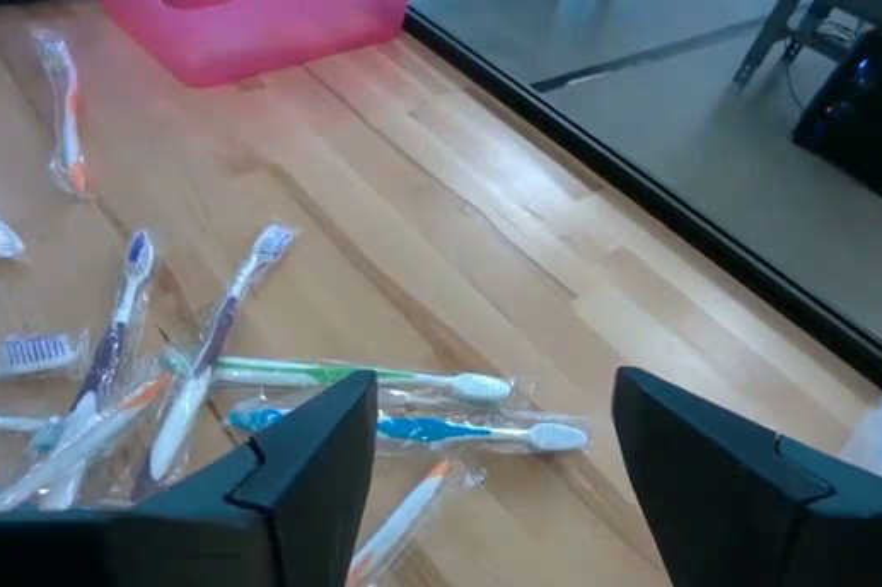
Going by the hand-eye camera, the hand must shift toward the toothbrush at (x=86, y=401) down.
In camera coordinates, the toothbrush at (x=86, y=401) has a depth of 25.4 cm.
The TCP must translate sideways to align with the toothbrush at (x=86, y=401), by 18.1 cm left.
